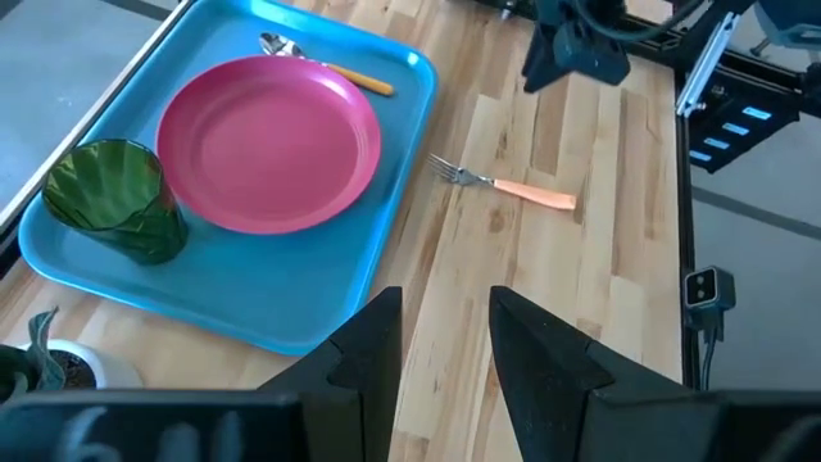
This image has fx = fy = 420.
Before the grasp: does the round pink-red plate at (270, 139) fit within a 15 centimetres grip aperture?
no

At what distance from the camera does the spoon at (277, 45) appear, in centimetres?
56.3 centimetres

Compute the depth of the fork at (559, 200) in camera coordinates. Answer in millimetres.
559 millimetres

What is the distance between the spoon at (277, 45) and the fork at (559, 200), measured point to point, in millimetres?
437 millimetres

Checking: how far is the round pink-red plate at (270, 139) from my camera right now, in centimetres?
51.2 centimetres

